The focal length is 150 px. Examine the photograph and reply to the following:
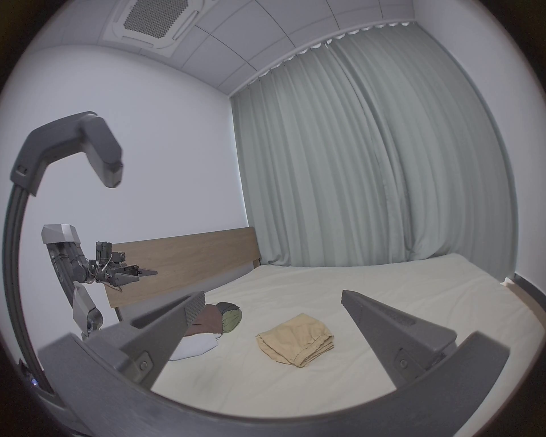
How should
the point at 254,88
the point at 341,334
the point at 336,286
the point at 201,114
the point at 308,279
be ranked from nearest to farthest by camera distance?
the point at 341,334 → the point at 336,286 → the point at 308,279 → the point at 201,114 → the point at 254,88

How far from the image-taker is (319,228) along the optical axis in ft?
4.517

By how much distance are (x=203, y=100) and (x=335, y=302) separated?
95.03 inches

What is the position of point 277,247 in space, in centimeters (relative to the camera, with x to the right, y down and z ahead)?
(4.9, 32.0, 160.8)

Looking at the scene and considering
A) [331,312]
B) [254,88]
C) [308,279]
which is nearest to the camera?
[331,312]

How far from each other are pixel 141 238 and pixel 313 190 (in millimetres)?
1492

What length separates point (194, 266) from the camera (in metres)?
1.084

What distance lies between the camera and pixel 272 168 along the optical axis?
5.225 feet

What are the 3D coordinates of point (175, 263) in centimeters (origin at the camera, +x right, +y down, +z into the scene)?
(-73.3, 33.8, 96.0)

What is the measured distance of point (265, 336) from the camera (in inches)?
19.12

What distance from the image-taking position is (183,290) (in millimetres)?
955

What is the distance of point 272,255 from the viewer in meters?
1.635

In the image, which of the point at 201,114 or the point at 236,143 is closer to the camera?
the point at 201,114

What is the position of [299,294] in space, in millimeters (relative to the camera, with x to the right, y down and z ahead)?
(172, 489, 879)

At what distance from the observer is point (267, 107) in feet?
5.037

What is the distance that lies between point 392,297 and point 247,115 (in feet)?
7.553

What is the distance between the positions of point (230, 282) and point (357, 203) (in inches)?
51.61

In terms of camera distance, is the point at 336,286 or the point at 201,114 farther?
the point at 201,114

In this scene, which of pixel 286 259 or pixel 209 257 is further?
pixel 286 259

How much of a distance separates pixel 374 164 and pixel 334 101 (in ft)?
2.382

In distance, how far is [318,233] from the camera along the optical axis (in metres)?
1.384

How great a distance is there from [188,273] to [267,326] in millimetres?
767

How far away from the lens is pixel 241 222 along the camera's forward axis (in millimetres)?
1718
